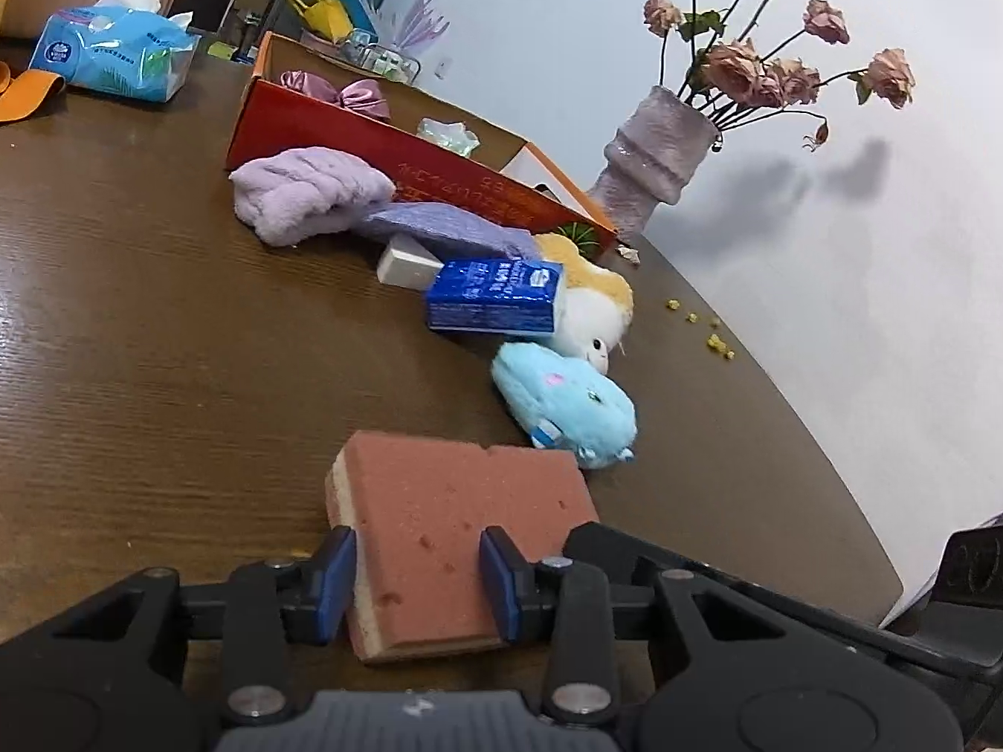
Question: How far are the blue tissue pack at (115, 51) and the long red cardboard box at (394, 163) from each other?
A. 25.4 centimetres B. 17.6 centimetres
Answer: A

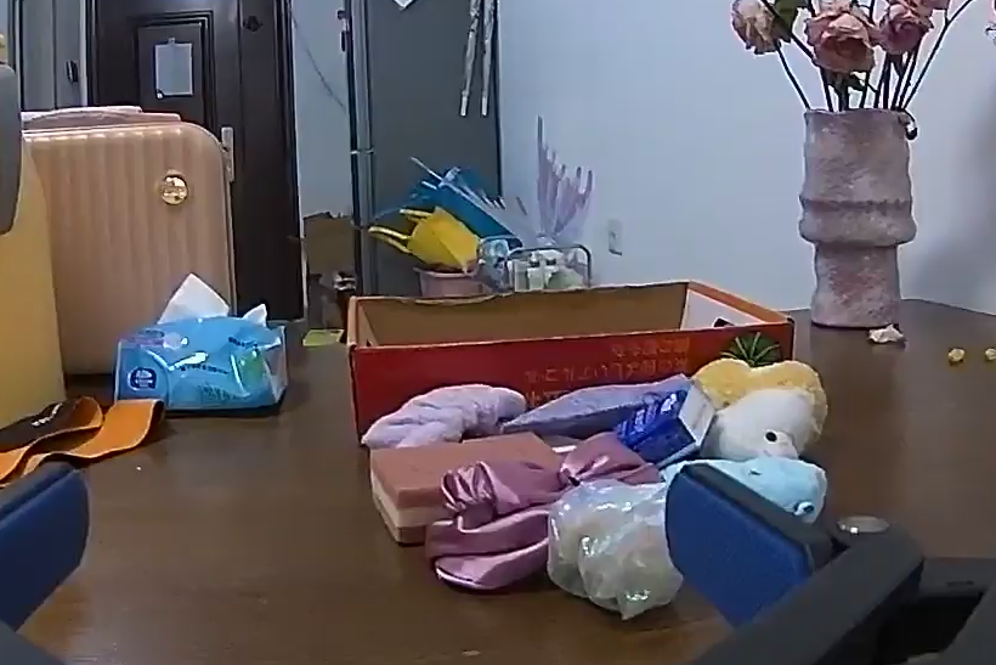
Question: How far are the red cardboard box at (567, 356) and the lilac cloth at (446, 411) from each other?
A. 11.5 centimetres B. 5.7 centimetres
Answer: A

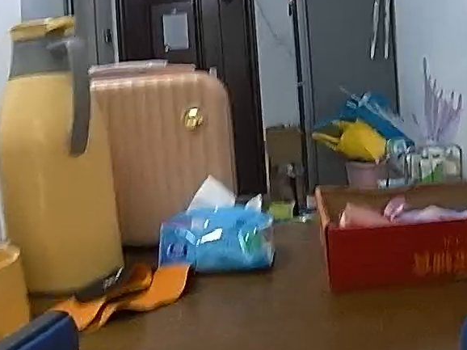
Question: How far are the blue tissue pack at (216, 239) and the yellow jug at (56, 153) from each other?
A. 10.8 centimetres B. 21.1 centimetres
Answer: B

